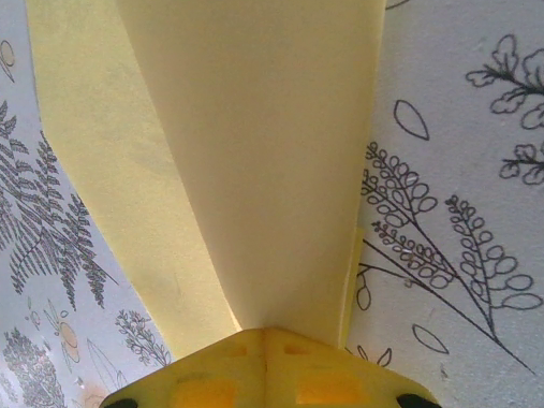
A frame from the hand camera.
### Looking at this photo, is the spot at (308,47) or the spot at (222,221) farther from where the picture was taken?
The spot at (222,221).

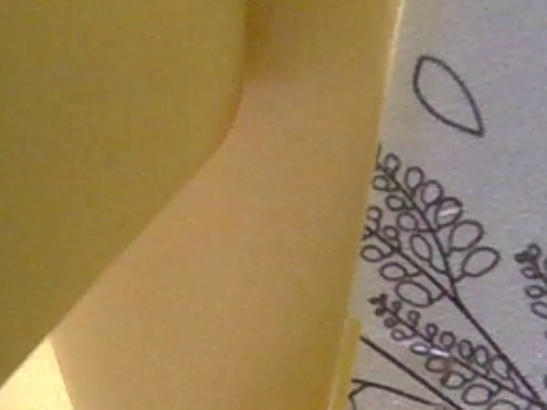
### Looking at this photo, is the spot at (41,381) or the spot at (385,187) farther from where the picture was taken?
The spot at (41,381).

